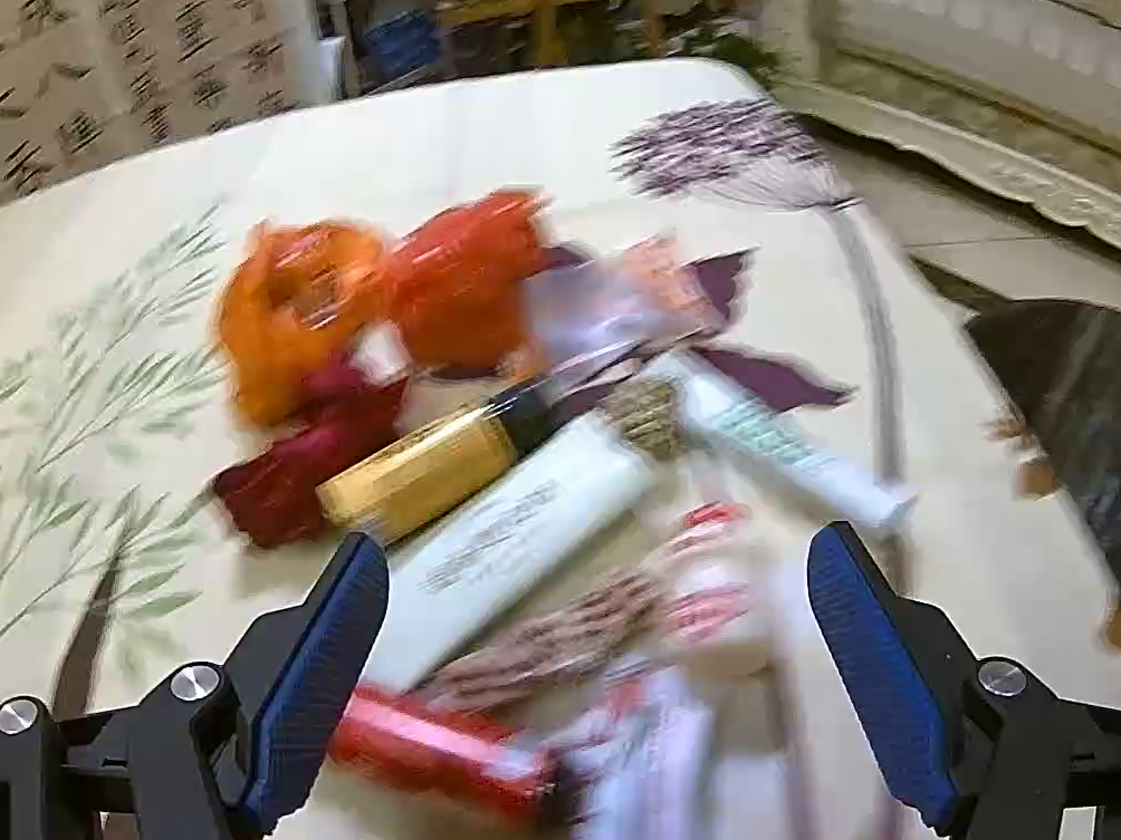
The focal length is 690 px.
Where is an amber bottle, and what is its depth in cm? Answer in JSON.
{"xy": [427, 472], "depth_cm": 18.2}
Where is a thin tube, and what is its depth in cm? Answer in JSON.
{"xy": [795, 450], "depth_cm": 18.7}
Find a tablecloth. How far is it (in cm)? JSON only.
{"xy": [30, 288], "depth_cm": 30.0}
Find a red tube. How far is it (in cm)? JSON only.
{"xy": [438, 751], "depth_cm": 12.2}
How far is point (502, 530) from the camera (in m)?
0.173
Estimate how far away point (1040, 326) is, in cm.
36.5
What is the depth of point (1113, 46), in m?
1.034
